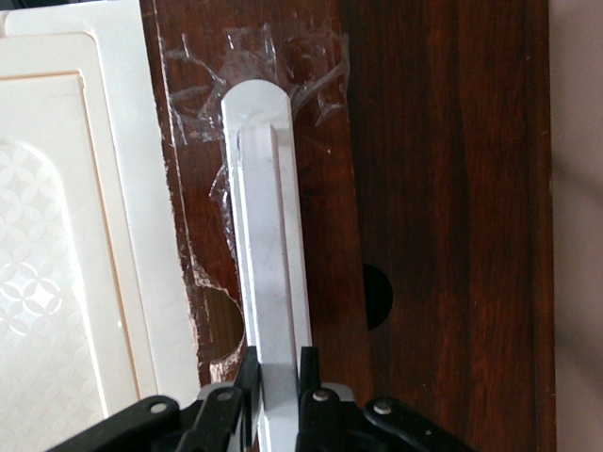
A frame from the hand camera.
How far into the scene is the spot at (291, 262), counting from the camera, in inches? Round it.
6in, roughly.

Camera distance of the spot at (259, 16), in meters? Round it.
Its depth is about 0.16m.

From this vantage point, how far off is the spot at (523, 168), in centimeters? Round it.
Approximately 20cm.

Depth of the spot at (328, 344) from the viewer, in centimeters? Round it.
Maybe 19cm.

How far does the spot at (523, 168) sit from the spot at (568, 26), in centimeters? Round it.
Around 7cm.

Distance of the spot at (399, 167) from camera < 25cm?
Yes.

